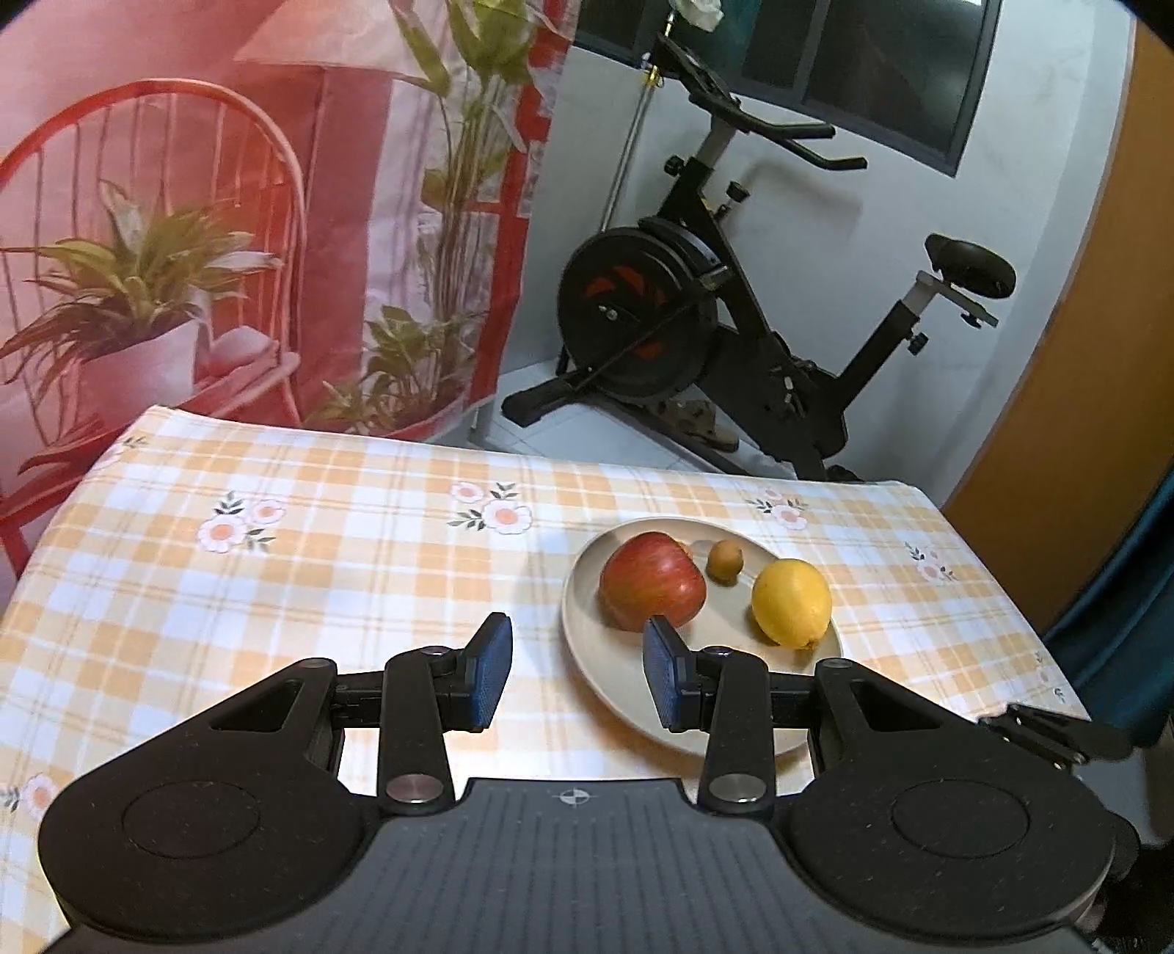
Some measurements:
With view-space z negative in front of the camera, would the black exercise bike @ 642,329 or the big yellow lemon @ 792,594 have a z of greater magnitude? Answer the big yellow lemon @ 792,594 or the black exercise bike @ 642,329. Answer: The black exercise bike.
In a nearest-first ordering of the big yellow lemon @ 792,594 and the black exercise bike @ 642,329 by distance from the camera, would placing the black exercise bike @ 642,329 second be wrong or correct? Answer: Correct.
